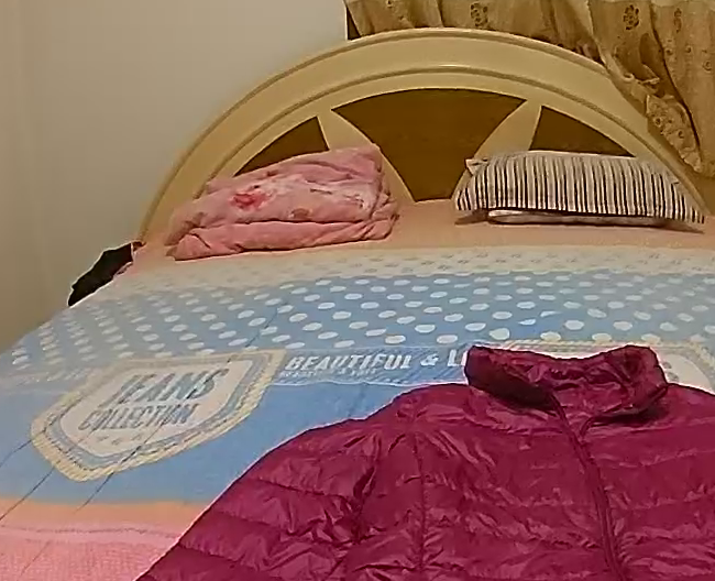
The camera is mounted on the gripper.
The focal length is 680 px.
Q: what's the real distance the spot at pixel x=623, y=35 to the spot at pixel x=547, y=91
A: 1.0 ft
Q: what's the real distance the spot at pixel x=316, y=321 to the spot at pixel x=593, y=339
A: 1.5 ft
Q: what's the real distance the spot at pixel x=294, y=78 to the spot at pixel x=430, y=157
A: 1.6 ft
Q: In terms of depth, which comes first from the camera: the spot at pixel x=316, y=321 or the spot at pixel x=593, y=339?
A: the spot at pixel x=593, y=339
